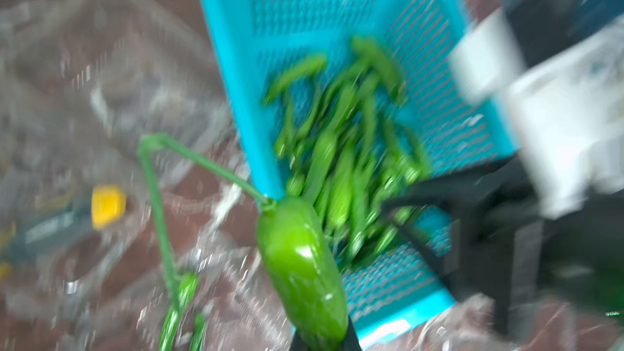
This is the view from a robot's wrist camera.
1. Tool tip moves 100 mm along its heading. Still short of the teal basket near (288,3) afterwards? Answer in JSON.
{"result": true}
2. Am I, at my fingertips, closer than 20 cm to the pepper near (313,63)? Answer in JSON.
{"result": false}
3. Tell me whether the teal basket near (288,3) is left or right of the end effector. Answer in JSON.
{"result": "left"}
